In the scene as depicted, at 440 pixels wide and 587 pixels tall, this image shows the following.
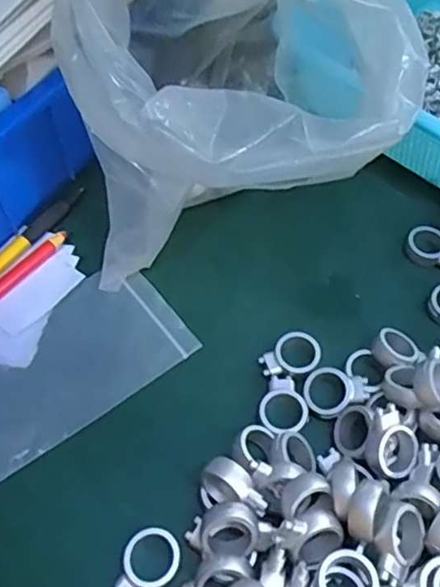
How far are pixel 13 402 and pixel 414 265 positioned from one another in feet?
0.820

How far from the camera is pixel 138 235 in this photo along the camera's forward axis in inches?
14.40

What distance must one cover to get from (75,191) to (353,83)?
198 millimetres

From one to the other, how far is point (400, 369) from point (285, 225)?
0.406ft

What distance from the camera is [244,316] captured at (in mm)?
359

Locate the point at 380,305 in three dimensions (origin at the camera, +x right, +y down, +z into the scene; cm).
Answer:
(9.8, 0.7, 36.7)

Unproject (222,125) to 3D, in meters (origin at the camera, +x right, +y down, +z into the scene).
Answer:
(0.001, -0.074, 0.265)

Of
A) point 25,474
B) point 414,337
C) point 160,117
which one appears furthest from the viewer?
point 414,337

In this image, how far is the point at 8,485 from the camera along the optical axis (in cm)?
31.2

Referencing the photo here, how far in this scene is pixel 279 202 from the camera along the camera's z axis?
0.401m

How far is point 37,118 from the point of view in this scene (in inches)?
13.67

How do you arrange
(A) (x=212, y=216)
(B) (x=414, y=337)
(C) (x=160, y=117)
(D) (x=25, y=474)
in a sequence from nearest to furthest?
(C) (x=160, y=117)
(D) (x=25, y=474)
(B) (x=414, y=337)
(A) (x=212, y=216)

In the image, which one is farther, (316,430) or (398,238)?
(398,238)

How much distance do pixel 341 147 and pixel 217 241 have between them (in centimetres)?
13.3

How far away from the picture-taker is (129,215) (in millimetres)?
369

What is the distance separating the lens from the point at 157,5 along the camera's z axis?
1.077 ft

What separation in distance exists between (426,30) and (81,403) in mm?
397

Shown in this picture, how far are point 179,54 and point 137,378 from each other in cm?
21.1

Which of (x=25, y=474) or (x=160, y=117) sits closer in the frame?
(x=160, y=117)

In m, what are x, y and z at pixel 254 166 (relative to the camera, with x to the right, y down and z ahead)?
(0.016, -0.058, 0.274)

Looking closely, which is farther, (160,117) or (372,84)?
(372,84)

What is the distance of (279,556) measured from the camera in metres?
0.270

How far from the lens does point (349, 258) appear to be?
381mm
